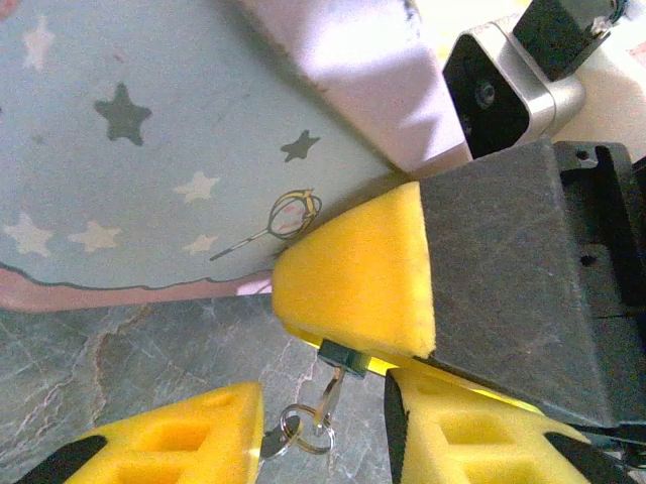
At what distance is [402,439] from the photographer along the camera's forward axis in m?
0.07

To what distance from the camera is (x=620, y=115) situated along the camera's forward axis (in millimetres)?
115

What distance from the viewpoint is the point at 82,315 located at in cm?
12.9

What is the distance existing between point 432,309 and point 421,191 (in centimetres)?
2.4

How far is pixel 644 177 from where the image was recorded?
0.09 meters

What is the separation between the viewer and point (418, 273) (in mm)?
74

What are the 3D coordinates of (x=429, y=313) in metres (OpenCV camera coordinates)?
(0.020, 0.013, 0.072)

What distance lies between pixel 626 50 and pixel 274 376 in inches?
6.72

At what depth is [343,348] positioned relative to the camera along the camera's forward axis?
0.09 meters

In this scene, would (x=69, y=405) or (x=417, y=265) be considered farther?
(x=69, y=405)

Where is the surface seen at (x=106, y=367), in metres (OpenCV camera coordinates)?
(-0.069, 0.041, 0.129)

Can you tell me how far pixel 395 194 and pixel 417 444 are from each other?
0.149 feet

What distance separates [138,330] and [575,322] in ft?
0.43

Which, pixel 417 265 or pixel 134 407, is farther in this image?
pixel 134 407

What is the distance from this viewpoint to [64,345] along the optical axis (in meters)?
0.12

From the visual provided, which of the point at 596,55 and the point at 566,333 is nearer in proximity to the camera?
the point at 566,333

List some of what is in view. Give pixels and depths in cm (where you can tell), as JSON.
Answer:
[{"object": "pale-blue starred tin", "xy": [151, 151]}, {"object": "grey table", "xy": [121, 373], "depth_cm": 13.2}, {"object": "padlock", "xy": [344, 358], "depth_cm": 8.6}, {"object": "key", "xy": [329, 393]}]

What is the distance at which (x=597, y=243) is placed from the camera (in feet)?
0.29
